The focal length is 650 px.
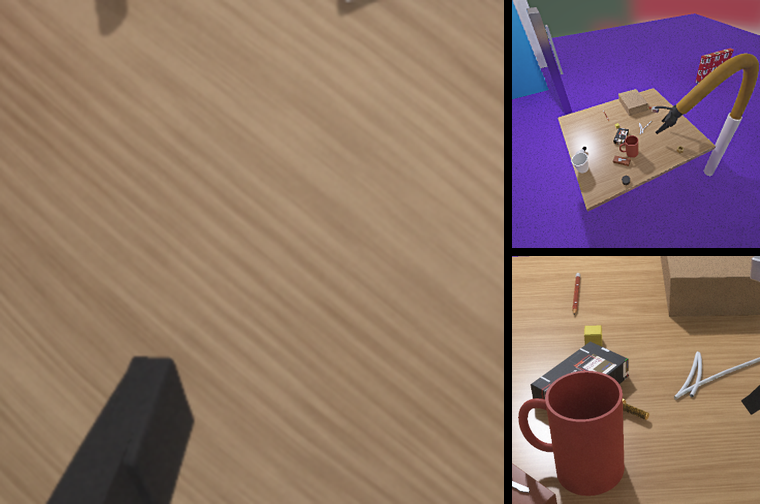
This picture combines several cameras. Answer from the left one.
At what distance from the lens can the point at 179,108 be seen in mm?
198

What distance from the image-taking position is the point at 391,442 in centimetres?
18.3

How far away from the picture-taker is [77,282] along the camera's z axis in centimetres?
21.1

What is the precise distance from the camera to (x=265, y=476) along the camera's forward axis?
7.68 inches

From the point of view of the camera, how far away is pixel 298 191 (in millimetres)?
188

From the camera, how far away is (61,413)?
21.6 cm

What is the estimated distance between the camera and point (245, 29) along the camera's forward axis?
0.191 meters

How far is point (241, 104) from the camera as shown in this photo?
0.629 ft
